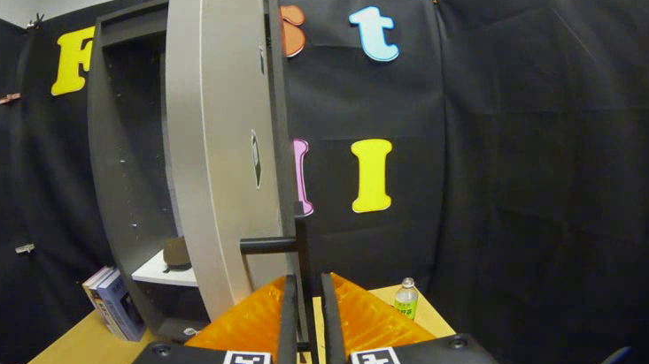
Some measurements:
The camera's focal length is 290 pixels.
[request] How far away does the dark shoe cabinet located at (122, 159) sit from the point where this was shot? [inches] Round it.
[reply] approximately 19 in
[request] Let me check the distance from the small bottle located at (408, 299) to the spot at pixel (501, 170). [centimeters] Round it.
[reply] approximately 62 cm
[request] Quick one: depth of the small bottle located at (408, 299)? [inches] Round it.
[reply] approximately 28 in
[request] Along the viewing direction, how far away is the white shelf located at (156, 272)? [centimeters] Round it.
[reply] approximately 52 cm
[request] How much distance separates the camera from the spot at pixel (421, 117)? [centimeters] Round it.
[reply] approximately 110 cm
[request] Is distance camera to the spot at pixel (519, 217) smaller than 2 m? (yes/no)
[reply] yes
